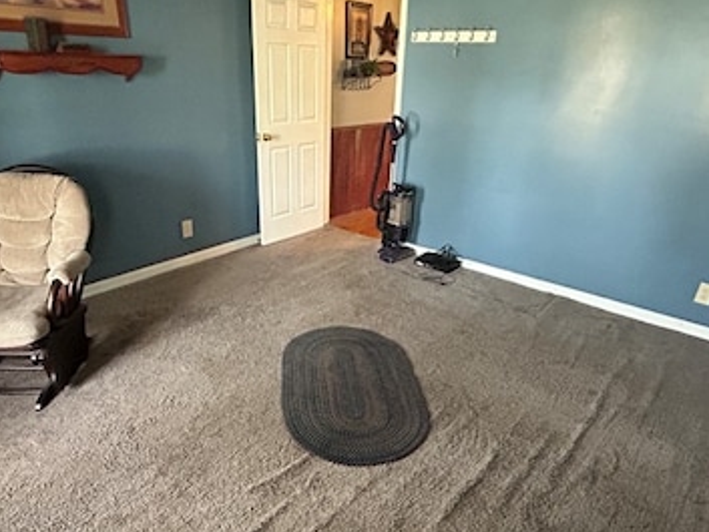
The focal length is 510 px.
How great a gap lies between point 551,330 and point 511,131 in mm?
1368

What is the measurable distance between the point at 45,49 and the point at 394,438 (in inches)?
104

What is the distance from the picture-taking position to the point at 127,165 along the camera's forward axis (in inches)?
130

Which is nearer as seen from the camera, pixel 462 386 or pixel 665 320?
pixel 462 386

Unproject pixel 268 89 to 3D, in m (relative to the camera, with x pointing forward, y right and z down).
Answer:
(3.95, -0.65, -1.31)

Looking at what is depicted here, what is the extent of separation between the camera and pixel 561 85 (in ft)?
10.7

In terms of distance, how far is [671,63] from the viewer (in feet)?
9.46

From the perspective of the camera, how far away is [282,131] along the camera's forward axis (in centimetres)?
414

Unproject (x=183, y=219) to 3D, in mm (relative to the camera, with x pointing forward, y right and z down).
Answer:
(3716, -1241, -316)

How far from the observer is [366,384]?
2.43 meters

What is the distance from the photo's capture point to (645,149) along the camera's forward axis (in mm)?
3043

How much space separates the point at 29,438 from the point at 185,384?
2.13 ft

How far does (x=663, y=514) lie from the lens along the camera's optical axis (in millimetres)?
1763

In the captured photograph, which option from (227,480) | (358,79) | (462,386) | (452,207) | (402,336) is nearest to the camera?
(227,480)

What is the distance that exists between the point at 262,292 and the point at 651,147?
8.19 ft

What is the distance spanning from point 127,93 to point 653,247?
11.0 feet

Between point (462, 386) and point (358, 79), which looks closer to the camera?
point (462, 386)

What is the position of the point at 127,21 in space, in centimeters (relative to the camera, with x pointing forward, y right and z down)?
(313, -135, -144)

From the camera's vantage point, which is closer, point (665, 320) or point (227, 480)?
point (227, 480)

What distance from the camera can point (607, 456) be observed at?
203 cm

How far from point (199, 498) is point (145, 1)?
2907mm

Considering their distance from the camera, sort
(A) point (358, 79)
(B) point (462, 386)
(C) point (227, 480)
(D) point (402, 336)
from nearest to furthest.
(C) point (227, 480) → (B) point (462, 386) → (D) point (402, 336) → (A) point (358, 79)

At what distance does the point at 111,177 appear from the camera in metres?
3.24
